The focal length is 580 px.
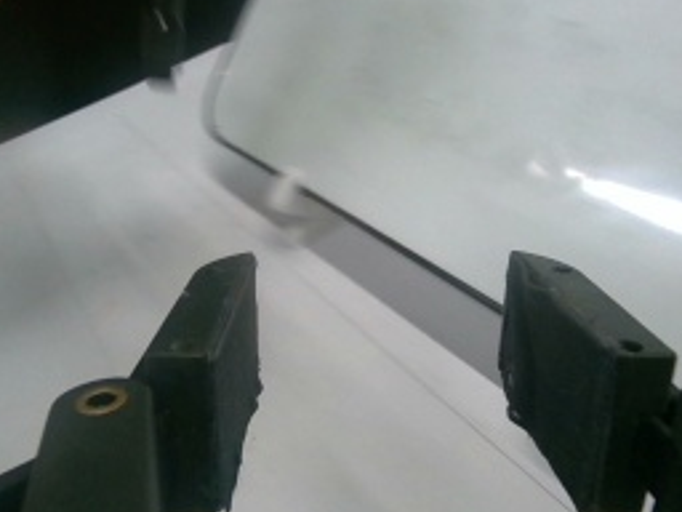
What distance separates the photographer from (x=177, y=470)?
0.074 meters

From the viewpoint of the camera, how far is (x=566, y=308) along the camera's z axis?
0.276 feet

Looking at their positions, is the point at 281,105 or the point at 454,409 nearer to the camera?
the point at 454,409

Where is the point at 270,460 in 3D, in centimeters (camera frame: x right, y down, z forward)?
(-2.5, 7.2, 20.2)

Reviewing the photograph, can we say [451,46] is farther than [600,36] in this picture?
Yes

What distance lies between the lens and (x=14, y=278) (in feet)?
1.065

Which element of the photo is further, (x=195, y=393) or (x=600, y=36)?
(x=600, y=36)

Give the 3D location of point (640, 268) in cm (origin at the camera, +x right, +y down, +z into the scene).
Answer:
(8.5, 0.3, 16.5)

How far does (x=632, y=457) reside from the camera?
74mm

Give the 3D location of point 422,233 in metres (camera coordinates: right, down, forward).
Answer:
(0.031, -0.008, 0.220)

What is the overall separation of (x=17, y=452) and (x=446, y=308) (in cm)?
18.5

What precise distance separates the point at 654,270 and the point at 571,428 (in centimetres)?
9.9

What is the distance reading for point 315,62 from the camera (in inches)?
11.33

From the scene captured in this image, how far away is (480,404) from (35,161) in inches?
15.28

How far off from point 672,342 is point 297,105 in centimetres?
20.2

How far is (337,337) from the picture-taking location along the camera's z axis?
23.9 centimetres

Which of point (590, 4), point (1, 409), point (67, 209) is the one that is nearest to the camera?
point (590, 4)

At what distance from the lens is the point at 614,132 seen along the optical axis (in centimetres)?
17.9

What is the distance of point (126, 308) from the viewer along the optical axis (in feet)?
0.935

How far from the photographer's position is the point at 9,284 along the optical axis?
12.71 inches

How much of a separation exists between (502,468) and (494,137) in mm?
112

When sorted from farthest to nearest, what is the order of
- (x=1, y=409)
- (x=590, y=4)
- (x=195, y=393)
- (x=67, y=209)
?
(x=67, y=209)
(x=1, y=409)
(x=590, y=4)
(x=195, y=393)

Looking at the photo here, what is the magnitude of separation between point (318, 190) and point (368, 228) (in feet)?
0.127
